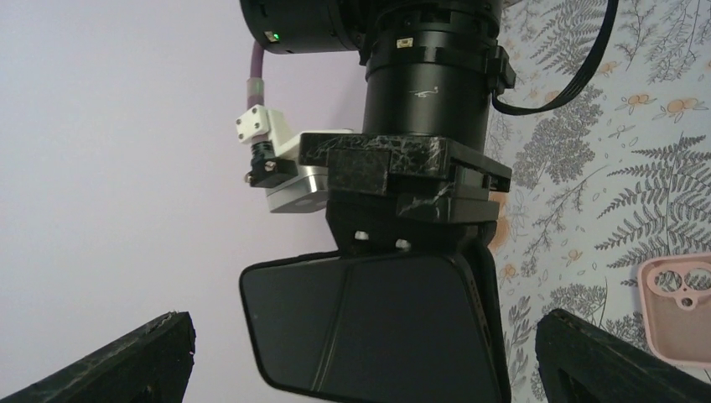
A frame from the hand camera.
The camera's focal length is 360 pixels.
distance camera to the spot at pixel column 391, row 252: 149 millimetres.
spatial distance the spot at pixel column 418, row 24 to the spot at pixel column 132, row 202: 349 millimetres.
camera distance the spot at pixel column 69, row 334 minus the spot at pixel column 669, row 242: 71 millimetres.
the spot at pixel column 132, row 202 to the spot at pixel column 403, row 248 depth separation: 222 millimetres.
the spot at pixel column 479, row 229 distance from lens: 155 millimetres.
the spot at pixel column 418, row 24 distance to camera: 144 millimetres.
